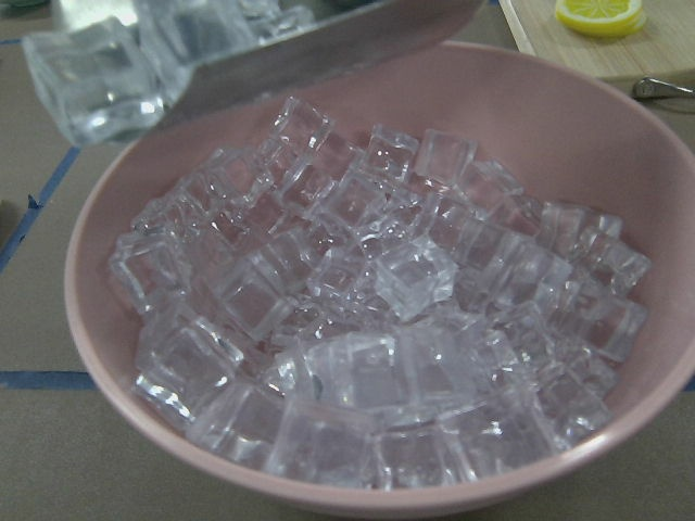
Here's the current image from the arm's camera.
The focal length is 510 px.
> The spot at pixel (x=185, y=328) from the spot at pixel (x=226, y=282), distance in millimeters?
approx. 47 mm
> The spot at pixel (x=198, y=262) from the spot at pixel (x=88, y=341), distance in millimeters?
approx. 70 mm
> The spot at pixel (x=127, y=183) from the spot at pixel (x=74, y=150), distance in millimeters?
approx. 231 mm
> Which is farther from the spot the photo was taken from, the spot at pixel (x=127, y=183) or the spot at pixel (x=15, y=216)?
the spot at pixel (x=15, y=216)
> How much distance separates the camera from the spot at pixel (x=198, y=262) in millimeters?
approx. 202 mm
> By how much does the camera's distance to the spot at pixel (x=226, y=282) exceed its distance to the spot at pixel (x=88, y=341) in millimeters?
approx. 73 mm
